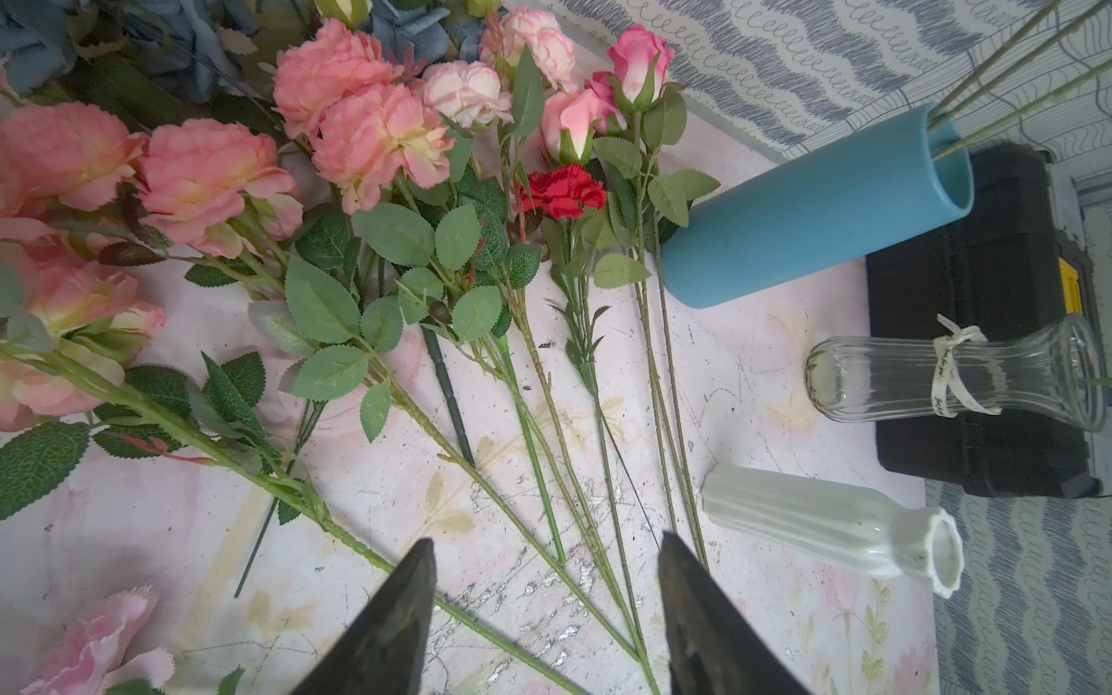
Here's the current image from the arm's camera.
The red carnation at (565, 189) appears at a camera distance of 11.8 inches.
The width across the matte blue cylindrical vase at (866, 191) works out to 3.2 inches.
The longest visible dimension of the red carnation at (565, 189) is 2.6 inches.
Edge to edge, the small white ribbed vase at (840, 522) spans 2.2 inches.
